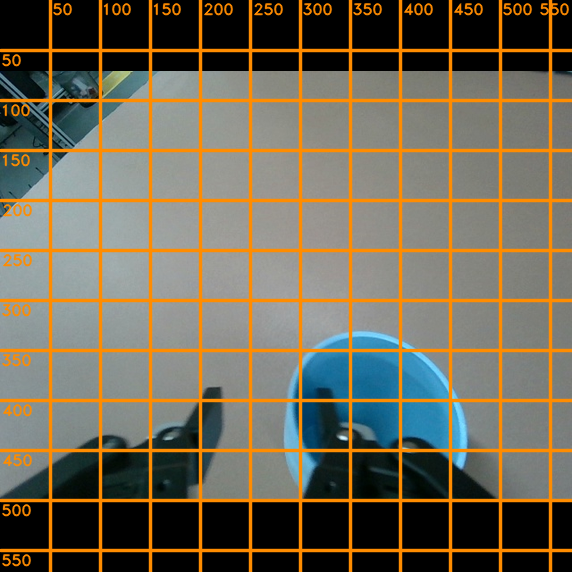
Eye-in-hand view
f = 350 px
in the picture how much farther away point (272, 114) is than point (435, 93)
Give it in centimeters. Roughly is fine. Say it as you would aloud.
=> Nine centimetres.
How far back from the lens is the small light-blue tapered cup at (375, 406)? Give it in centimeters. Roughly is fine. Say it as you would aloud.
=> Twenty centimetres.
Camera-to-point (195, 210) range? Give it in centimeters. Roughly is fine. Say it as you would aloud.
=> Forty-two centimetres.
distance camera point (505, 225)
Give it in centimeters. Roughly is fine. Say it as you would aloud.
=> Twenty-eight centimetres.
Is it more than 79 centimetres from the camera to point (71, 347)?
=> No.
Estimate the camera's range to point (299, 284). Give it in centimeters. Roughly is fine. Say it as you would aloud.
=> Thirty-two centimetres.
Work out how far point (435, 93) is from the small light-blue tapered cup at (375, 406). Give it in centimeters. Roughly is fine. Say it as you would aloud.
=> Thirty-five centimetres.
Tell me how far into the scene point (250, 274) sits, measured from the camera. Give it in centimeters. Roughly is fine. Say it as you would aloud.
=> Thirty-four centimetres.
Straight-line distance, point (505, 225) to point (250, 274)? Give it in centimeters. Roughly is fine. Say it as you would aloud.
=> Twenty-three centimetres.
